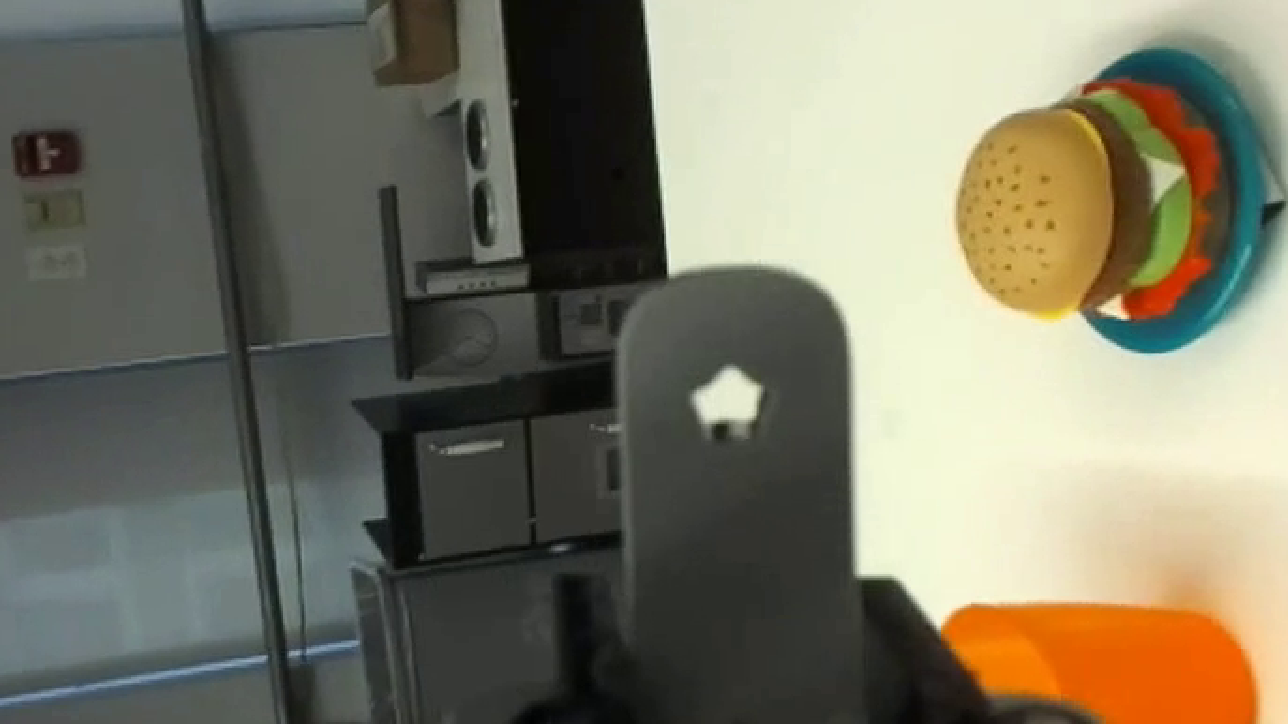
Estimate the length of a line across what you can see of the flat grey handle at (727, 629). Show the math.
Real size ~ 2.5 cm
Edge pixels: (624, 646), (863, 607)
Size in pixels = sqrt((863 - 624)**2 + (646 - 607)**2) = 242 px
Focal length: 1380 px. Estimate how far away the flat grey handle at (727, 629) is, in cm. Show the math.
Depth = focal length * real size / size in pixels = 1380 * 2.5 / 242 = 14.3 cm
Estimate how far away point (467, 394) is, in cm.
265.9
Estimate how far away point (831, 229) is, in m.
0.669
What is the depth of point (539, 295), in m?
2.674
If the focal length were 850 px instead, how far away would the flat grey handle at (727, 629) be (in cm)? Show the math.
Depth = focal length * real size / size in pixels = 850 * 2.5 / 242 = 8.8 cm
